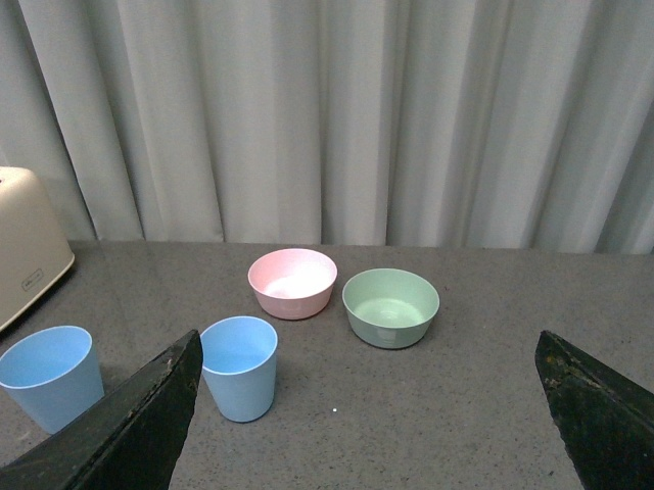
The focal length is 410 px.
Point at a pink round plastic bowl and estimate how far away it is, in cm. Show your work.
Pixel: (291, 280)
Endpoints: (250, 283), (332, 283)
Apparent size = 332 - 250 = 82 px
True size: about 11.2 cm
Distance = focal length * true size / apparent size = 410 * 11.2 / 82 = 56.0 cm
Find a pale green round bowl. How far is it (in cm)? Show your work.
Pixel: (391, 303)
Endpoints: (346, 308), (437, 308)
Apparent size = 437 - 346 = 91 px
True size: about 11.4 cm
Distance = focal length * true size / apparent size = 410 * 11.4 / 91 = 51.4 cm
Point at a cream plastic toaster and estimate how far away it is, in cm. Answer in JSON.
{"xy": [37, 255], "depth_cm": 55.0}
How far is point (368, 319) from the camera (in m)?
0.532
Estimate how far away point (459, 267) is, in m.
0.647
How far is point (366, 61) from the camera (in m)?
0.560
